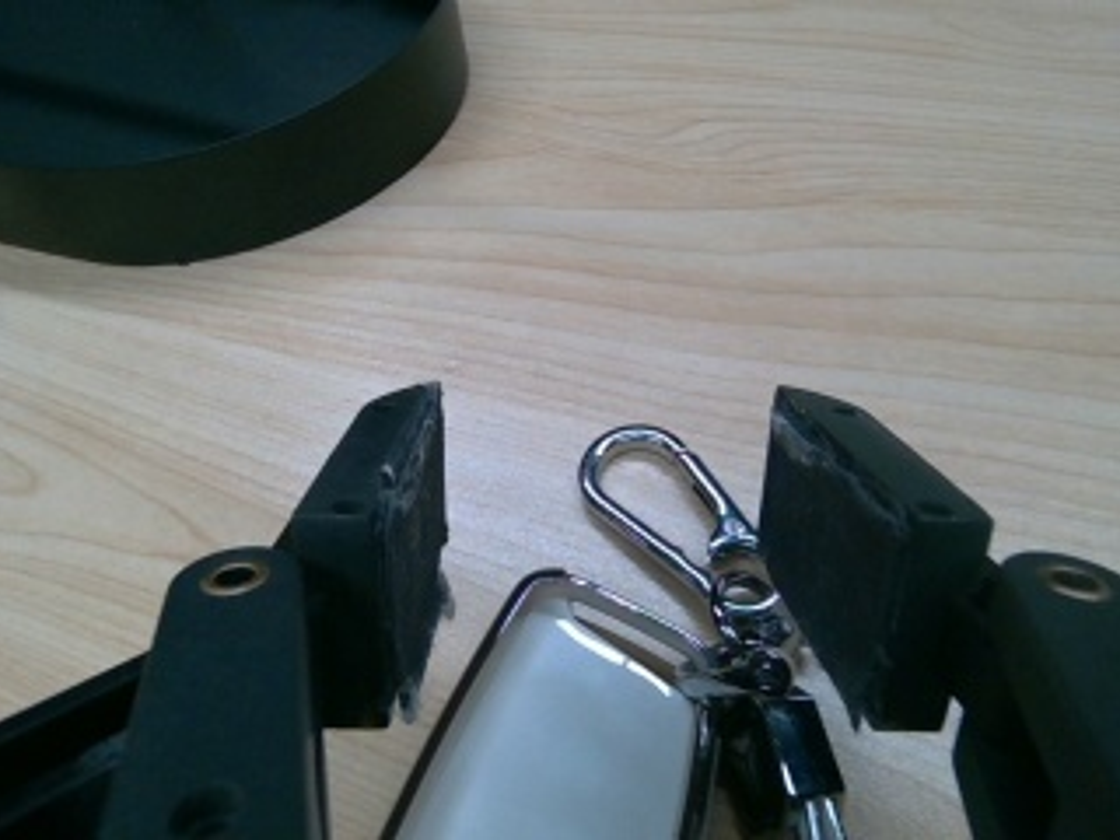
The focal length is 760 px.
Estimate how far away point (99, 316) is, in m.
0.19
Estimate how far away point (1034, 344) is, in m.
0.16
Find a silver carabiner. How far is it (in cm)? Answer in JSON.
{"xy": [750, 614], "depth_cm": 11.1}
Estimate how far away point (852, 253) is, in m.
0.18
